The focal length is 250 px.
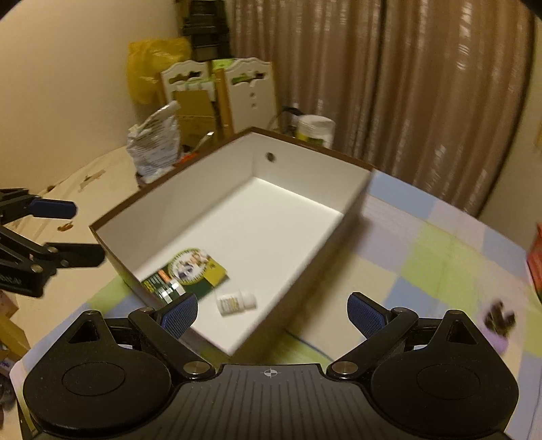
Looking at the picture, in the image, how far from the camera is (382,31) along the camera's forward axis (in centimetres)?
89.4

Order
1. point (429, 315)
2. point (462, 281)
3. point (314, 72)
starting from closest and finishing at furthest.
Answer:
point (429, 315) → point (462, 281) → point (314, 72)

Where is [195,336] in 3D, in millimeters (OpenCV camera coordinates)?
(-59, 82, 184)

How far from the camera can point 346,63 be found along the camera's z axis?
115.1 cm

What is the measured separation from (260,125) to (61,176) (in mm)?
1205

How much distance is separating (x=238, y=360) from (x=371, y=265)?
263 mm

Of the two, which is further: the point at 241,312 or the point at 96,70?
the point at 96,70

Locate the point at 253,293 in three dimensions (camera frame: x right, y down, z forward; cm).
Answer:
(-2.2, 7.9, 32.9)

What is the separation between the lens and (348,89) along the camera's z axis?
1260 mm

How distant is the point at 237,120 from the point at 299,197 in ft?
2.36

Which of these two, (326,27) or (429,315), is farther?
(326,27)

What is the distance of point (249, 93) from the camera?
3.331ft

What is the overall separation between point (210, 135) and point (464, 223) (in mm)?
1017

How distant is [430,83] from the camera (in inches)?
37.35

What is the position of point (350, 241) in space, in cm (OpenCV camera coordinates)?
(13.2, 1.2, 40.4)

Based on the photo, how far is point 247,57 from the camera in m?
1.53

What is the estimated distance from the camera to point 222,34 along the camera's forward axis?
56.21 inches

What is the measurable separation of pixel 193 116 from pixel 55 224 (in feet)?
2.72

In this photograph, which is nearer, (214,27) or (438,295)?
(438,295)

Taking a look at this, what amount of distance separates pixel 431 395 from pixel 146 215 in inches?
14.66

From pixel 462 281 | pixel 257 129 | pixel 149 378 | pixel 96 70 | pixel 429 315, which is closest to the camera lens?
pixel 149 378

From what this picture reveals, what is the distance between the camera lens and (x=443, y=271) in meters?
0.35

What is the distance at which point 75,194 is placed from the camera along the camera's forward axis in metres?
1.01
